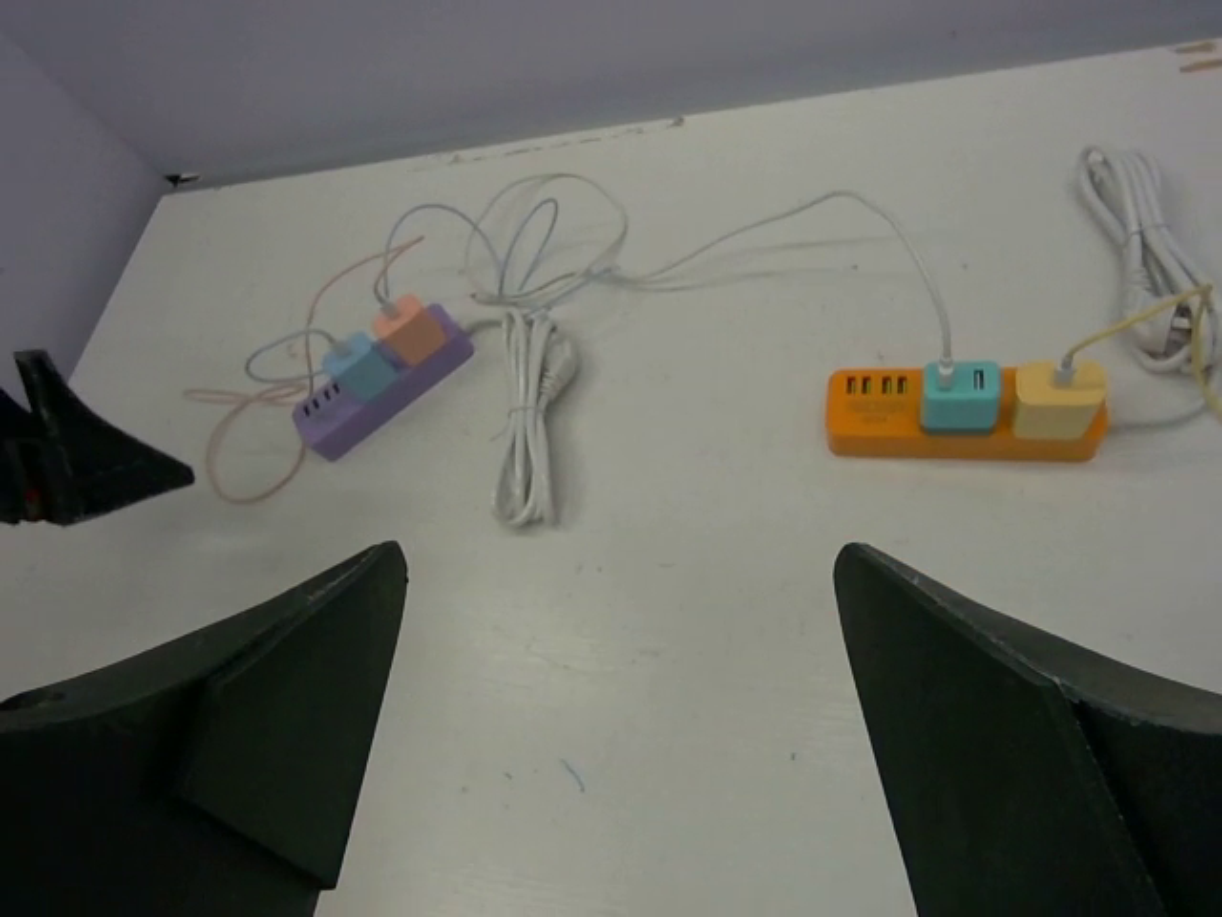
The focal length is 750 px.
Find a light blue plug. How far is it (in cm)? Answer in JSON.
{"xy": [961, 409], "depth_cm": 42.1}
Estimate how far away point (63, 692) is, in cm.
7.7
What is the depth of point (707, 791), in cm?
43.6
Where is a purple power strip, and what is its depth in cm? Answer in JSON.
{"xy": [333, 421], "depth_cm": 61.1}
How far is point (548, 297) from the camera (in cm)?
63.5
